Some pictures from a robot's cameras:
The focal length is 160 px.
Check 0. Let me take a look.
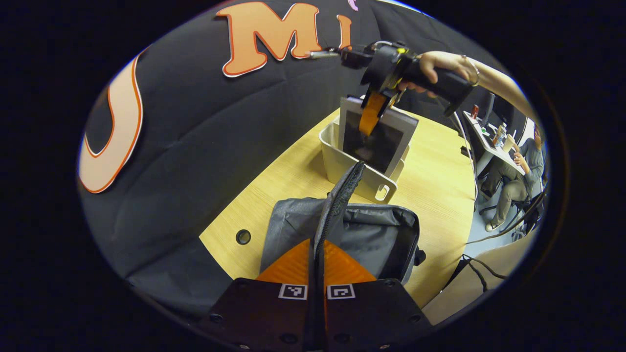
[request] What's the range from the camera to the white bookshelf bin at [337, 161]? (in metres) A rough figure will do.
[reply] 0.41
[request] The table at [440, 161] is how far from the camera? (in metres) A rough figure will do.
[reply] 0.50
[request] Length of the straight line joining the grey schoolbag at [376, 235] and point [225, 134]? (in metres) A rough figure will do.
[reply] 0.50
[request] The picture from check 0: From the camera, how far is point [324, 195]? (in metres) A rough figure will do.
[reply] 0.50
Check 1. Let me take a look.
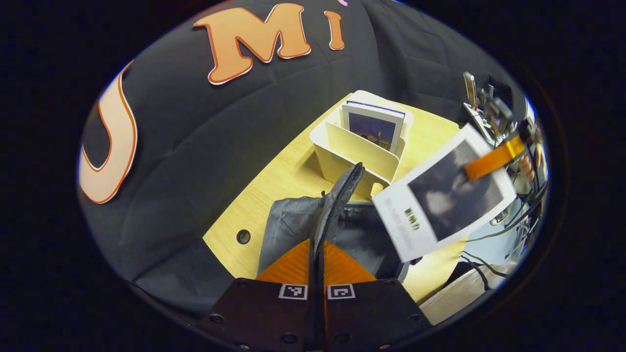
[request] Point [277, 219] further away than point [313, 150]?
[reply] No.
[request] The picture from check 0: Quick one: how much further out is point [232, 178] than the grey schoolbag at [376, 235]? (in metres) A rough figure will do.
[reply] 0.10
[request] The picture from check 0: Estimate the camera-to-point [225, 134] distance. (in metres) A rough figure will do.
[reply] 0.35
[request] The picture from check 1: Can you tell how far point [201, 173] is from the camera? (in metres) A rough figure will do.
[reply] 0.36
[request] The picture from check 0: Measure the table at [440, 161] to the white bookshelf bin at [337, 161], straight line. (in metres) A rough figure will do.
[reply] 0.49
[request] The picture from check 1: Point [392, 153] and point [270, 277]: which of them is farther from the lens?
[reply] point [392, 153]
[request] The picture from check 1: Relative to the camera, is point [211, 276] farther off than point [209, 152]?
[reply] Yes.
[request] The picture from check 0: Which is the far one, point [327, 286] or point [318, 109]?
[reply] point [318, 109]
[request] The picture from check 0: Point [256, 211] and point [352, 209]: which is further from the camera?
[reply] point [256, 211]
